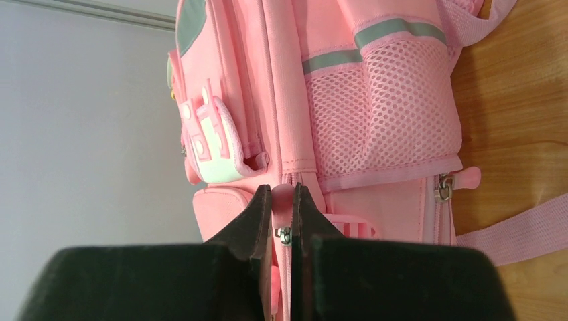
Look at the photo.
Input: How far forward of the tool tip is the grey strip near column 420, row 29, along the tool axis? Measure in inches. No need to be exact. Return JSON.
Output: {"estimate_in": 3}
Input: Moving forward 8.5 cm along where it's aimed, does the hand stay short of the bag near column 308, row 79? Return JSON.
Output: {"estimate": false}
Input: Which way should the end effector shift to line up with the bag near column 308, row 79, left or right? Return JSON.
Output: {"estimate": "right"}
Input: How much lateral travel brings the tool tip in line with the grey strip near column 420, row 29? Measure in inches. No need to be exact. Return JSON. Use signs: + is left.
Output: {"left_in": -3}
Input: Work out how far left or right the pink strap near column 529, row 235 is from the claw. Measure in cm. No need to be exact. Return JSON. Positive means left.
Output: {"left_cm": -16}
